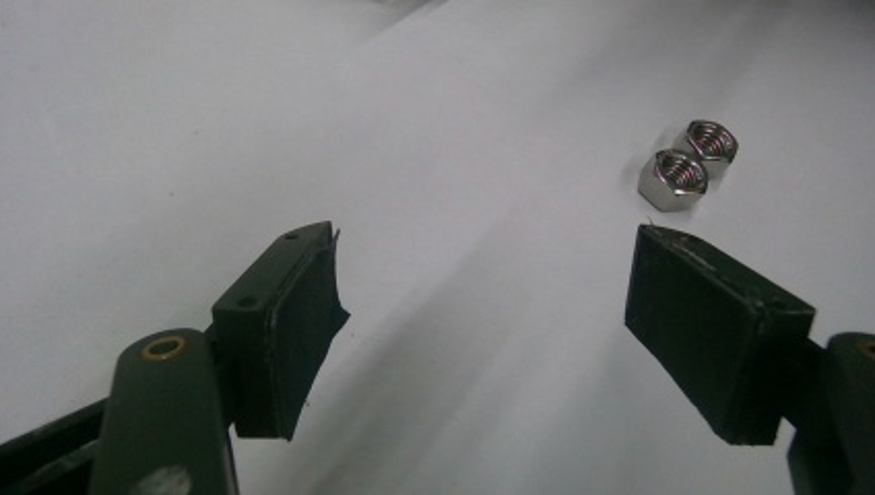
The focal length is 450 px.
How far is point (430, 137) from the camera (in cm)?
17.7
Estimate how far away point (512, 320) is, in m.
0.14
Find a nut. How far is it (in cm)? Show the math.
Position in the image: (673, 182)
Edge pixels: (651, 159), (694, 203)
Size in pixels = sqrt((694 - 651)^2 + (203 - 159)^2) = 62 px
Actual size ≈ 2.3 cm
Depth = focal length * actual size / size in pixels = 450 * 2.3 / 62 = 16.7 cm
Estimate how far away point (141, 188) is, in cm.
15.3
